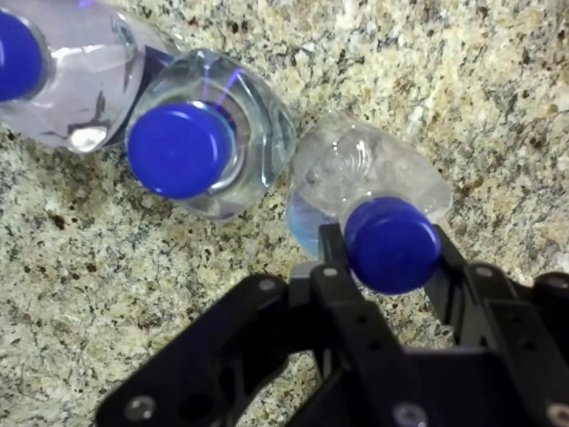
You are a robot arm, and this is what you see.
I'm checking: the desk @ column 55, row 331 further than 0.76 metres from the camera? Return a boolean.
false

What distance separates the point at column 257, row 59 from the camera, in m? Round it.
0.30 metres

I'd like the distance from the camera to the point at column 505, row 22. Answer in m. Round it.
0.28 metres

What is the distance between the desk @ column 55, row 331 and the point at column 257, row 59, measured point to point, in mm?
266 millimetres

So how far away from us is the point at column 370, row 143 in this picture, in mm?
183 millimetres

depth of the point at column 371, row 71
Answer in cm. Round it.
30 centimetres

